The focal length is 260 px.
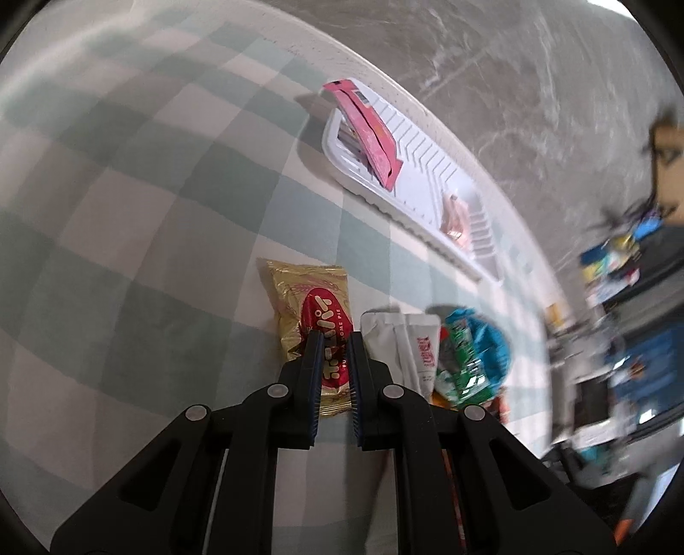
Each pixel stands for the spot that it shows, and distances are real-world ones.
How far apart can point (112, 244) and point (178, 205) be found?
0.043 m

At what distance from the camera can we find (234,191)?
0.482 feet

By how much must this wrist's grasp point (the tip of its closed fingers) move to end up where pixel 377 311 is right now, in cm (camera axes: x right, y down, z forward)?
(3.0, -1.0, 5.2)

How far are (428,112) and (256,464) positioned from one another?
1.321 ft

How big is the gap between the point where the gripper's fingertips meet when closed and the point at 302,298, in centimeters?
2.9

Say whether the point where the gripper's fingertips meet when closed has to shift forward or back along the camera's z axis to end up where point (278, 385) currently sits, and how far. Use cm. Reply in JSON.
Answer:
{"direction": "back", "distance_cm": 5.2}

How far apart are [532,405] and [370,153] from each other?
0.491 m

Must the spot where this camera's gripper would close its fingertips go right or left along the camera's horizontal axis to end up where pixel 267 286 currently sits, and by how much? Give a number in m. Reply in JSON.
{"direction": "left", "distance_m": 0.036}

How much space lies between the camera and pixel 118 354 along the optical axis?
83 mm

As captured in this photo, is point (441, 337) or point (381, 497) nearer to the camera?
point (381, 497)

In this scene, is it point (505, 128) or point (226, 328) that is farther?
point (505, 128)

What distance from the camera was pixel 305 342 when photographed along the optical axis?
0.124 m

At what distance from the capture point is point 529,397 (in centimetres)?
33.3

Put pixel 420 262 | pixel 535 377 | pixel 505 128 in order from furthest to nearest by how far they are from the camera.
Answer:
pixel 535 377 > pixel 505 128 > pixel 420 262

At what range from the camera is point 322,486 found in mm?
112

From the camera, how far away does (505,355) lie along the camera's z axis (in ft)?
0.606

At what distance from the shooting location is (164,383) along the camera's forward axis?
0.300ft

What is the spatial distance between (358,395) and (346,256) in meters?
0.116

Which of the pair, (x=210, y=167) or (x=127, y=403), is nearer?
(x=127, y=403)

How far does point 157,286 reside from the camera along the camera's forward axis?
4.10 inches

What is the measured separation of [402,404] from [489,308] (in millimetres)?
302

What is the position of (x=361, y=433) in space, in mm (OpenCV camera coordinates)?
(8, 45, 65)

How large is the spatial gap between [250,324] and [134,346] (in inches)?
2.35

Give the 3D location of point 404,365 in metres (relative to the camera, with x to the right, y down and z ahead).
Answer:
(0.041, 0.052, 0.144)

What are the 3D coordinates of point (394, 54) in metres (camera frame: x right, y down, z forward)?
(0.075, -0.280, 0.241)

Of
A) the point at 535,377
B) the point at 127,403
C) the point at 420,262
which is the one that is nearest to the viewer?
the point at 127,403

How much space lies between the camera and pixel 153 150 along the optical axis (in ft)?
0.395
